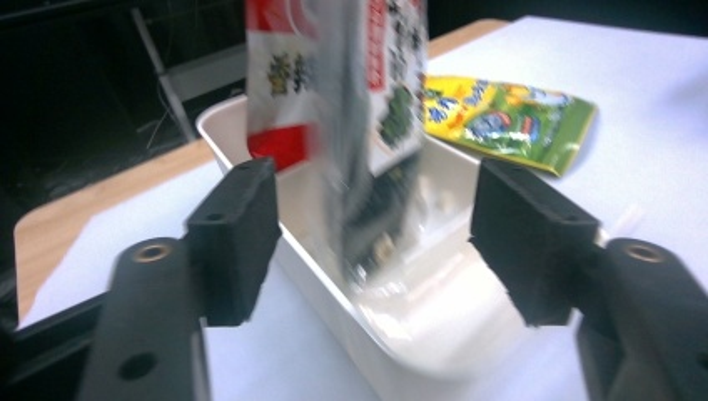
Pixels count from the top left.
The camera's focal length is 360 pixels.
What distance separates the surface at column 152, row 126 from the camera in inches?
63.2 inches
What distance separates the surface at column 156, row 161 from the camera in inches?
16.8 inches
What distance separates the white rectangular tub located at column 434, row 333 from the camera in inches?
8.1 inches
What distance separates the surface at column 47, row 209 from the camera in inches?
14.9 inches
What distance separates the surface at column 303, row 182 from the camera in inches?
9.8 inches
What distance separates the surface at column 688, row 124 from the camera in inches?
13.2 inches
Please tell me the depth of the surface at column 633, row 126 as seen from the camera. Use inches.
13.5 inches
